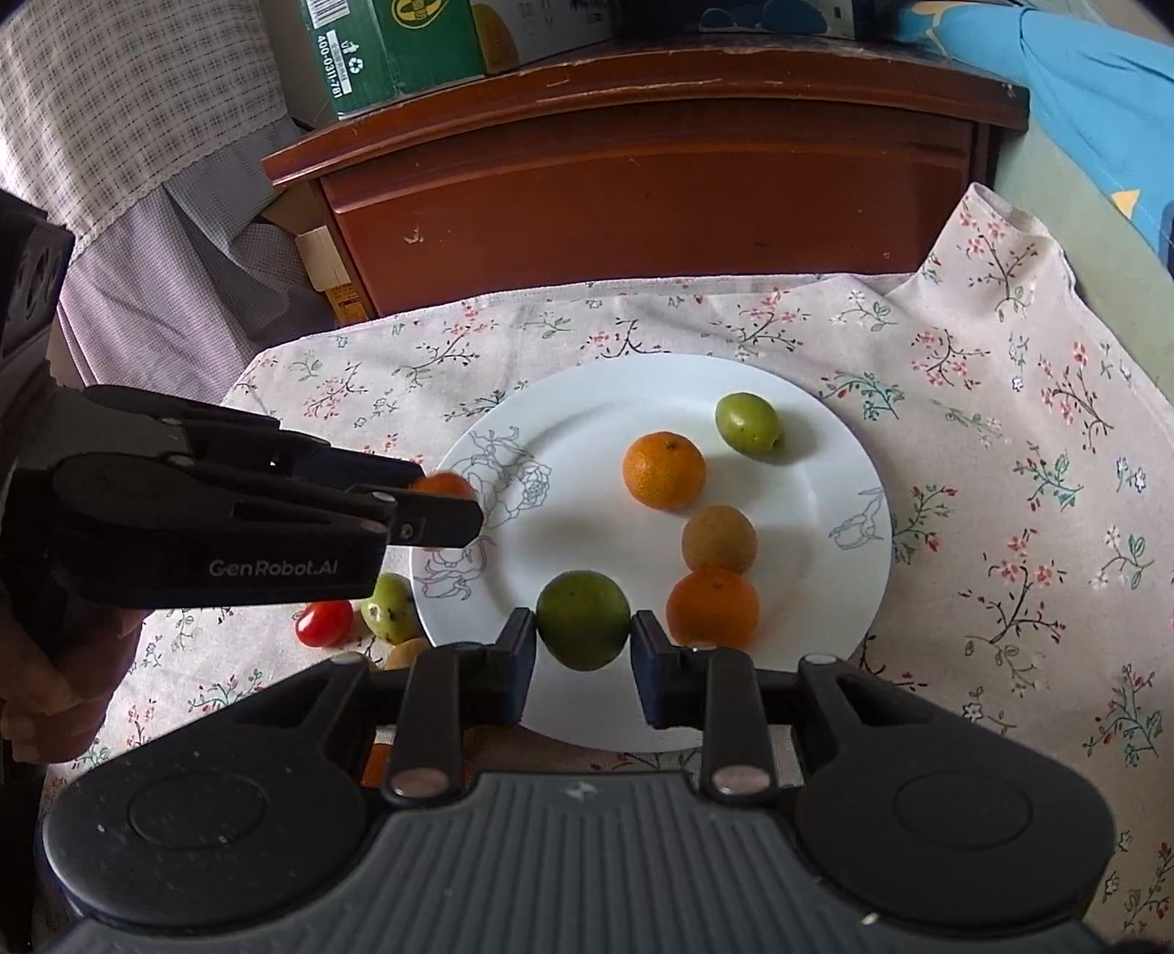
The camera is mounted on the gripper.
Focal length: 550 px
Query: If you nudge a selection box from the small red tomato at <323, 624> to the orange at <662, 465> on this image using arrow keys, do you press left or right?
Result: Right.
Query: On a mirror-reversed display of this view, which side of the orange at <662, 465> would the small red tomato at <323, 624> show up on, left or right?
Result: Right.
Query: Suppose the wrist-camera picture is spun 180 degrees. Of the small red tomato at <323, 624> or the orange at <662, 465>, which ends up closer to the image's bottom?
Result: The orange.
Query: Measuring distance in pixels from the image's bottom edge, which of the small red tomato at <323, 624> or the orange at <662, 465> is farther?
Result: The orange.
